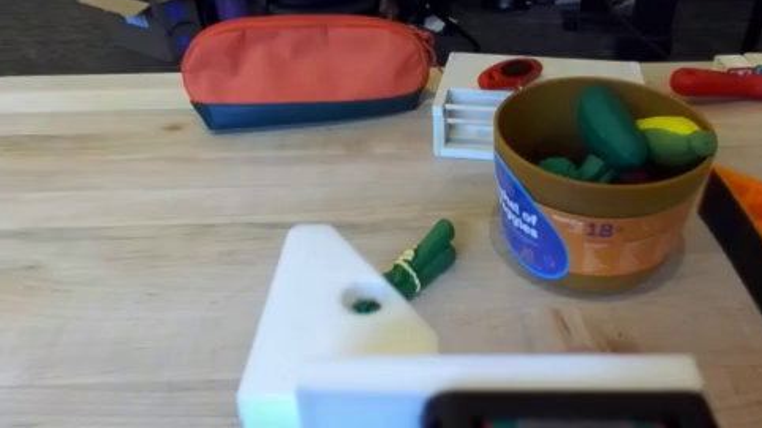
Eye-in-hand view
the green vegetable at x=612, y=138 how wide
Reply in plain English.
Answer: Around 3.3 centimeters across.
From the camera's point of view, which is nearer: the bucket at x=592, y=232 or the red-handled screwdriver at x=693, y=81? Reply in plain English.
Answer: It's the bucket.
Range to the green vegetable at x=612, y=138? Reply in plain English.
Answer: Maybe 36.5 centimeters.
